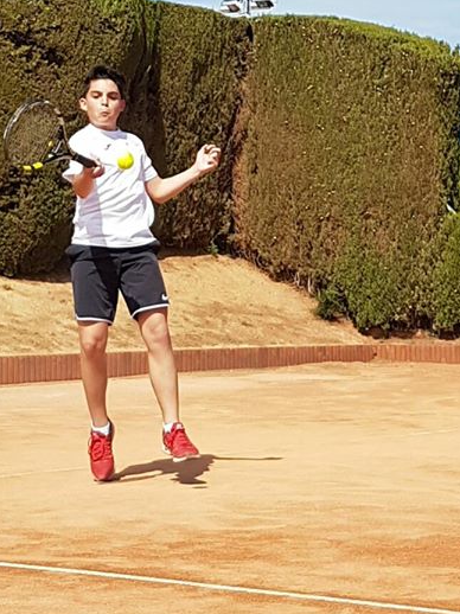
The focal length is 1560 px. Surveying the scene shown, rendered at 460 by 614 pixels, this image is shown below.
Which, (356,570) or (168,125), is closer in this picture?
(356,570)

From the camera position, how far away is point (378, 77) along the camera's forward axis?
22809mm

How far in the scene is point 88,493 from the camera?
749cm

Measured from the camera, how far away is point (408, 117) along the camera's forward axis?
2259 centimetres

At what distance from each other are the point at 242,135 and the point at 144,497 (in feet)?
58.4

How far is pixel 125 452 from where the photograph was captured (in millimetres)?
9730

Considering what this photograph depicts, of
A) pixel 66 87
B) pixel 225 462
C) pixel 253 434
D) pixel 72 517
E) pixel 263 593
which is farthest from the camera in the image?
pixel 66 87

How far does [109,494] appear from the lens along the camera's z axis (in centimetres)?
743

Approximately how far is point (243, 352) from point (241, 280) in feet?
14.2

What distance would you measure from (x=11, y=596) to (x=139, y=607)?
45 centimetres

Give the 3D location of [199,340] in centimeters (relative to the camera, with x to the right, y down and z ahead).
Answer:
(-40, 45, 2063)

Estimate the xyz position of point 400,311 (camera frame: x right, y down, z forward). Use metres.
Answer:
(2.45, 0.06, 22.47)

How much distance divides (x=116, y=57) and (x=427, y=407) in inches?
380

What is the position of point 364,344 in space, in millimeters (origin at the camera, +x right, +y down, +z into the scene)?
(1912, 530, 22143)

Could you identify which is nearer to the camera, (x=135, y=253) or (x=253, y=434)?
(x=135, y=253)

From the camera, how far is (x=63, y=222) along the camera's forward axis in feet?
70.5

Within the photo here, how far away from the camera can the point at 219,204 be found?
2464 centimetres

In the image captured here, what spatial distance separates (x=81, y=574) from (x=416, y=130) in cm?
1785

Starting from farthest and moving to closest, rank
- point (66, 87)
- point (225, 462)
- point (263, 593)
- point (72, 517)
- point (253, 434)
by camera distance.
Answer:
point (66, 87) > point (253, 434) > point (225, 462) > point (72, 517) > point (263, 593)

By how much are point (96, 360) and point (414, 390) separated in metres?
9.09

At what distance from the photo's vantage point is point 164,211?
23.5 metres

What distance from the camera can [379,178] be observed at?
2280cm

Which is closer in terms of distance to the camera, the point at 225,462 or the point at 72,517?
the point at 72,517
